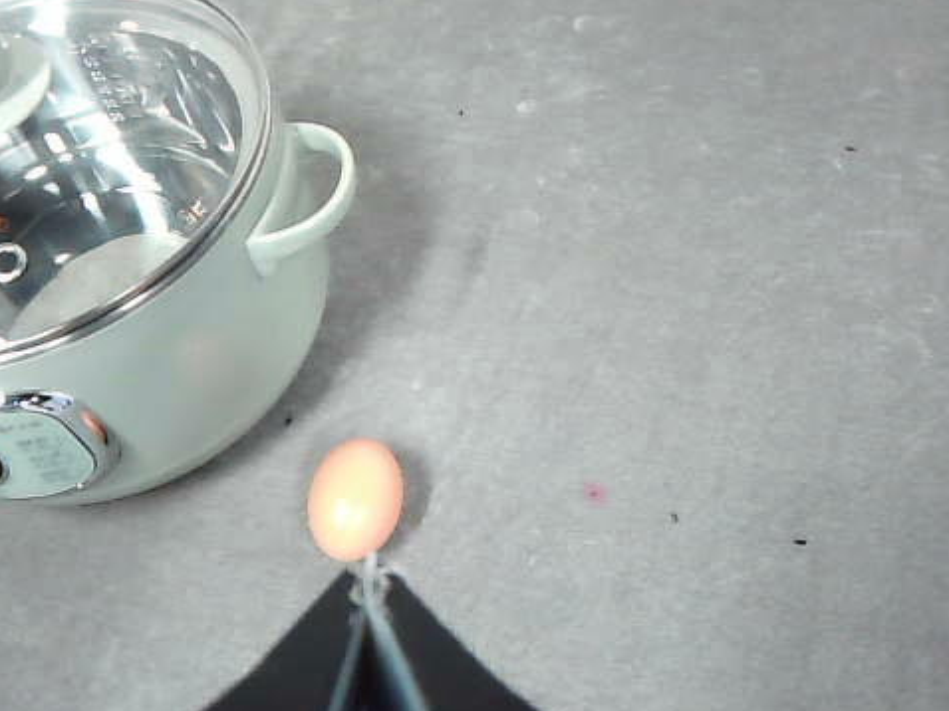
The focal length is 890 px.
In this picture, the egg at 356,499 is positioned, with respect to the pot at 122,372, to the right.
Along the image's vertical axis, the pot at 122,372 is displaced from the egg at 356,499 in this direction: up.
